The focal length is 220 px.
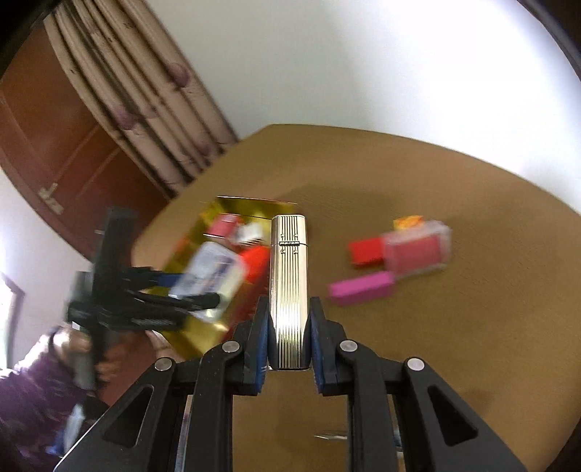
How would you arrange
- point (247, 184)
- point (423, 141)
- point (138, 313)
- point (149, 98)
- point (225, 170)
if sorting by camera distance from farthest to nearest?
point (149, 98), point (225, 170), point (247, 184), point (423, 141), point (138, 313)

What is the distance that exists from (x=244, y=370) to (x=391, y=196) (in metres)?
0.29

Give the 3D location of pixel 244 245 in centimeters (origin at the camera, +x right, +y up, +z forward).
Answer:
(-6.1, 0.1, 29.7)

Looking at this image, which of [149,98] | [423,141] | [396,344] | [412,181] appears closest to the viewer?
[396,344]

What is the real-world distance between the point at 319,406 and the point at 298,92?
2.021 ft

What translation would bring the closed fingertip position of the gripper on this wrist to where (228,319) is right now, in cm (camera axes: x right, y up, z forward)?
(-7.2, -4.8, 11.5)

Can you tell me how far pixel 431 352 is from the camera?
0.16 m

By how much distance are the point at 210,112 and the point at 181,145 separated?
189 mm

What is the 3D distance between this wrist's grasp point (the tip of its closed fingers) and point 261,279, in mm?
129

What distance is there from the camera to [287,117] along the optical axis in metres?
0.58

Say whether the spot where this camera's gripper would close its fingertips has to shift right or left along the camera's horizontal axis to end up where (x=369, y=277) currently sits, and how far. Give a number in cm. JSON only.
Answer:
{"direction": "right", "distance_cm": 7.5}

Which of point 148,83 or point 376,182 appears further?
point 148,83

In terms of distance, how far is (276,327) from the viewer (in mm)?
101

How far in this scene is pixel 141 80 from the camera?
1.817 feet

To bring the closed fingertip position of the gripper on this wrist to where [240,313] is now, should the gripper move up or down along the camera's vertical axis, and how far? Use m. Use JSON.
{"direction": "down", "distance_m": 0.037}

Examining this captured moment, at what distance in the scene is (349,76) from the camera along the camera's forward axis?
33.6cm

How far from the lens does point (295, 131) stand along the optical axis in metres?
0.53

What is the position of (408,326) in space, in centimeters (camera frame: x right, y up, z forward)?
(11.5, -7.7, 18.5)

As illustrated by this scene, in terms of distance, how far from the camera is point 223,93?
2.236ft

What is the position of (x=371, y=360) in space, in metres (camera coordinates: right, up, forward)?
(0.029, -0.040, 0.068)

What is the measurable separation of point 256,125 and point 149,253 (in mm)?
576

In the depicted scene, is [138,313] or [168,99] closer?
[138,313]

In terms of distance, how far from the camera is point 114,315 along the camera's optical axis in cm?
13.6

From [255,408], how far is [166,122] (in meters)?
0.98

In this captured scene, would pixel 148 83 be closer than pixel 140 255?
No

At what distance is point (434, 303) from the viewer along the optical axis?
0.19m

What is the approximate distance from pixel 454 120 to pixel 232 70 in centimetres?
64.3
